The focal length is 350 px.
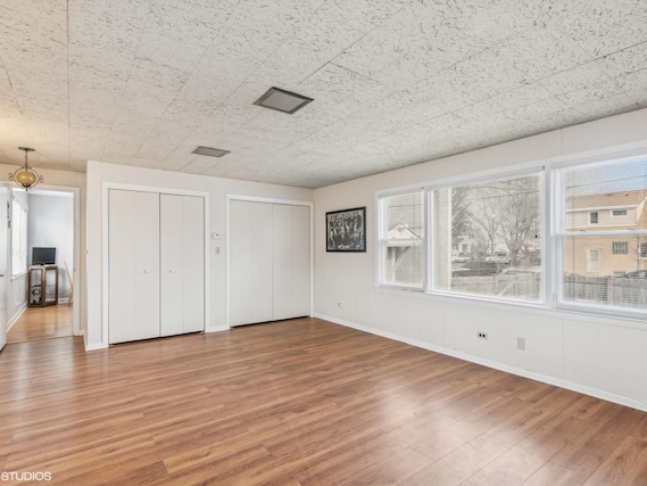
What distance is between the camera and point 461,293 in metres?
4.31

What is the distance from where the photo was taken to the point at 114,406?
114 inches

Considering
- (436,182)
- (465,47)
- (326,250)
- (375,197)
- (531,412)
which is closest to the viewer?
(465,47)

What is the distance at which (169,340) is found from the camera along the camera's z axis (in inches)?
196

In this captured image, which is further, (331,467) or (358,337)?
(358,337)

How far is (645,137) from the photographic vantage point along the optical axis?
2857 millimetres

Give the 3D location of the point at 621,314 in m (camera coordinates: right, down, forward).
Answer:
(2.54, 0.61, 2.97)

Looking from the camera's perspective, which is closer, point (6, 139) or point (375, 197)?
point (6, 139)

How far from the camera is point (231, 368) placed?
3840 mm

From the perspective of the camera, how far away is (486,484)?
1964 mm

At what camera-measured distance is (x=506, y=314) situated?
375 centimetres

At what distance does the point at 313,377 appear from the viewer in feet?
11.7

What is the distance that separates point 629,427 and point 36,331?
740cm

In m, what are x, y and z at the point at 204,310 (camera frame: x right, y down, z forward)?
(-1.89, 1.06, 5.47)

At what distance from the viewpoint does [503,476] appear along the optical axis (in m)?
2.03

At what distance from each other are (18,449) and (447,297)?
416cm

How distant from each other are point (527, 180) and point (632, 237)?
1053 mm

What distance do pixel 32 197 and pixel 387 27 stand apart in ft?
31.0

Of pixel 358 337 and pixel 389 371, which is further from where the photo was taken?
pixel 358 337

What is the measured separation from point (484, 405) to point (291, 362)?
2.04 meters

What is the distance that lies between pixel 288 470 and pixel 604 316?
2.93m

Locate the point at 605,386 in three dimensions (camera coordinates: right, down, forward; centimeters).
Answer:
(246, 125, 303)

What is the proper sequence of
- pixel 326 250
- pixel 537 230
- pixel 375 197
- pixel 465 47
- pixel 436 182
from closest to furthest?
pixel 465 47 < pixel 537 230 < pixel 436 182 < pixel 375 197 < pixel 326 250
